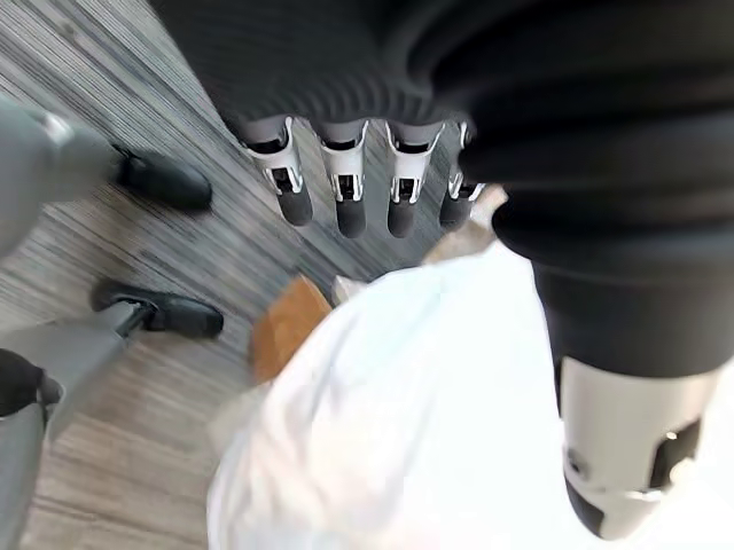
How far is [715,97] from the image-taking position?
1.52 inches

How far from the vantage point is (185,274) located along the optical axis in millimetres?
590

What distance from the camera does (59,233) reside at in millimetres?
510

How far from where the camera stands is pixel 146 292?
55.4 centimetres

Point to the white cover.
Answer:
(436, 425)

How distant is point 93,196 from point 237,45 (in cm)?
59.6

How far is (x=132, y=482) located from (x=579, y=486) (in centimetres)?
80.1

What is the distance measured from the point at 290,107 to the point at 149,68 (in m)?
0.589

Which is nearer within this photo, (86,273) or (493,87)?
(493,87)

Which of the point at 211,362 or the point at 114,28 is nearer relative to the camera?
the point at 114,28

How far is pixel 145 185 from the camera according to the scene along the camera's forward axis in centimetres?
50.6

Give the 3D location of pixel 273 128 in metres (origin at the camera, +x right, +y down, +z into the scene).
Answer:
(-0.032, -0.052, 0.112)

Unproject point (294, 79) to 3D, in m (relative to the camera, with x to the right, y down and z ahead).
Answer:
(-0.015, -0.041, 0.068)

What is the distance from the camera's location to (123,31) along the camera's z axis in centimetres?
48.1

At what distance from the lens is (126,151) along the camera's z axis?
0.491 m

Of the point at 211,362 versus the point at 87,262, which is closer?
the point at 87,262

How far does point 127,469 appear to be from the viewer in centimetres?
63.5

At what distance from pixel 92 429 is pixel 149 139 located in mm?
477
